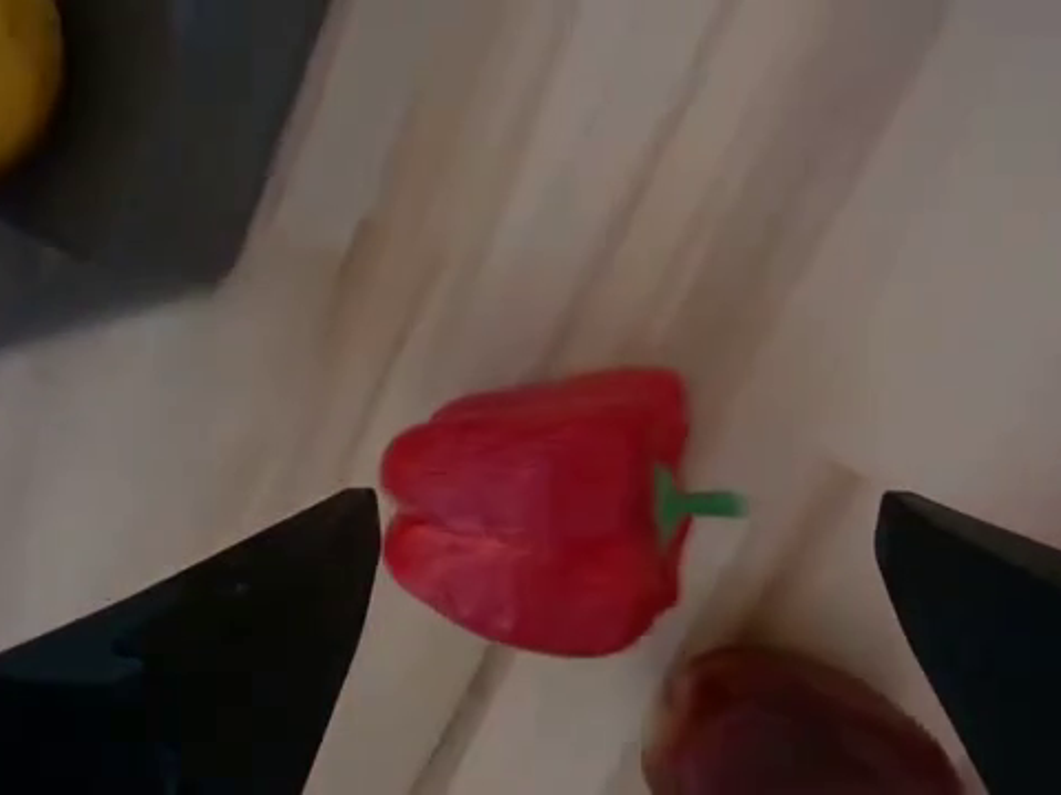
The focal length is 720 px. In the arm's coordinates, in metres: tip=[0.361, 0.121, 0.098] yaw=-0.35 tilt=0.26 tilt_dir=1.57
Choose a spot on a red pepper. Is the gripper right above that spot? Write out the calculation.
Red pepper: pixel (538, 509)
Going straight down, the gripper lands at: (643, 465)
Offset right in the image ≈ -0.023 m
Offset up in the image ≈ -0.008 m
Image right, in the arm's axes = (cos(yaw), sin(yaw)) = (cos(-0.35), sin(-0.35)) = (0.939, -0.343)
Image up, in the arm's axes = (-sin(yaw), cos(yaw)) = (0.343, 0.939)
Move = offset right × image right + offset up × image up = -0.023 × (0.939, -0.343) + (-0.008) × (0.343, 0.939) = (-0.024, 0.000) m
Target = tip + move = (0.361, 0.121) + (-0.024, 0.000) = (0.337, 0.121) m
Length of the move = √((-0.024)² + 0.000²) = 0.024 m
Lined up (within 0.02 m)? 0.024 ≥ 0.02, so no
